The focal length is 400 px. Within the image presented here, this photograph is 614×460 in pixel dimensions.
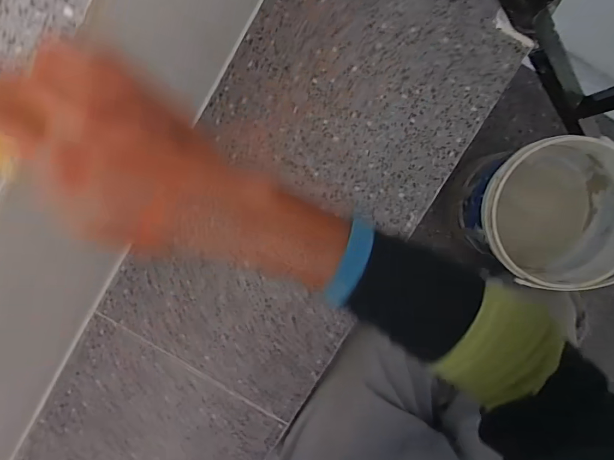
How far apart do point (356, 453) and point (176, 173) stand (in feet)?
1.260

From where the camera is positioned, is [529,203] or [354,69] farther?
[529,203]

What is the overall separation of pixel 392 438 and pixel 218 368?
22.0cm

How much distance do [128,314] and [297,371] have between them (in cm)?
21.9

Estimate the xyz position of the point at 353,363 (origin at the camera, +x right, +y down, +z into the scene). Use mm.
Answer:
(56, 160, 473)

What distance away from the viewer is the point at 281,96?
0.448m

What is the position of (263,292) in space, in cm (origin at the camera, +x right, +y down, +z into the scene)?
(-5.2, 7.5, 47.7)

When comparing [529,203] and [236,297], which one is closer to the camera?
[236,297]

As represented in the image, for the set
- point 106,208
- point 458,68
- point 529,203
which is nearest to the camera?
point 106,208

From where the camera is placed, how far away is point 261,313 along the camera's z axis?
48.0 centimetres

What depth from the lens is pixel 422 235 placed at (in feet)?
2.193

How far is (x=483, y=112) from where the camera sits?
42.9 centimetres

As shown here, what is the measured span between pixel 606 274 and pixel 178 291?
1.729ft

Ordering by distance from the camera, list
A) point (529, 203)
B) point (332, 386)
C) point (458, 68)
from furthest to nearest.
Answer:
point (529, 203), point (332, 386), point (458, 68)

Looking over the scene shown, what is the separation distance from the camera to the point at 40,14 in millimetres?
237

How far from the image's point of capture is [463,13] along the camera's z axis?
42.2cm

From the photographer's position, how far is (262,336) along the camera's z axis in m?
0.484

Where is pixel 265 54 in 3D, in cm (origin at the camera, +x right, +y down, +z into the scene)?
(-4.6, -19.5, 44.3)

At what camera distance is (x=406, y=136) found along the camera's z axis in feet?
1.458

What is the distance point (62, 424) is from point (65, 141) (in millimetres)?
490

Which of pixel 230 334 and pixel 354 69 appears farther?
pixel 230 334

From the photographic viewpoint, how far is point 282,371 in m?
0.487

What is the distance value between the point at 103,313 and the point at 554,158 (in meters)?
0.635
